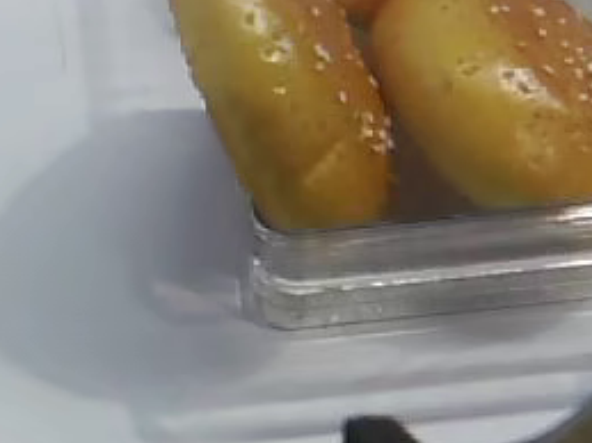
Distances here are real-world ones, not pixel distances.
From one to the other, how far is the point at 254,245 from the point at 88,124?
4.09 inches

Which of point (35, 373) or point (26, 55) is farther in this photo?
point (26, 55)

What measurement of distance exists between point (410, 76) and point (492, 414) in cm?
8.8

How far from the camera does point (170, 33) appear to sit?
0.381 m

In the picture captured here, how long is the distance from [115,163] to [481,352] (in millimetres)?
122

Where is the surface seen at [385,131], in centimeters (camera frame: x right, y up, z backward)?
(2.1, 2.1, -27.5)

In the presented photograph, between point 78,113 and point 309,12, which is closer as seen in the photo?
point 309,12

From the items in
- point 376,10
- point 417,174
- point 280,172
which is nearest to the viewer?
point 280,172

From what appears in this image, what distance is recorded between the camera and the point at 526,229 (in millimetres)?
271

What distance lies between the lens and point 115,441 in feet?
0.913

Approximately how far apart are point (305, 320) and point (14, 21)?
15.8 centimetres

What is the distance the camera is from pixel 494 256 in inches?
10.80

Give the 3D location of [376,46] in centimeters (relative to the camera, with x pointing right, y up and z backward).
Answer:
(2.0, 4.5, -30.0)

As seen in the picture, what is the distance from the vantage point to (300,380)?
11.66 inches

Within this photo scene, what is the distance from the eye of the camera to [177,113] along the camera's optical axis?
14.09 inches

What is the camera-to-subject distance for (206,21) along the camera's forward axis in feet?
0.860

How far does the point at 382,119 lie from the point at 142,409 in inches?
3.73

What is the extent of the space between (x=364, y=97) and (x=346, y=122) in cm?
1.1

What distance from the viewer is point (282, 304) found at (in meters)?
0.288

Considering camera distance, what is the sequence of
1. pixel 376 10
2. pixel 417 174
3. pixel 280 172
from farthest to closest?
pixel 376 10, pixel 417 174, pixel 280 172

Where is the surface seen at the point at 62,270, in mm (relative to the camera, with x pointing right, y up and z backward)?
(-66, -14, -311)

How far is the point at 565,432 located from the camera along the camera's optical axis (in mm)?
295

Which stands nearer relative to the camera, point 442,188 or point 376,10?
point 442,188
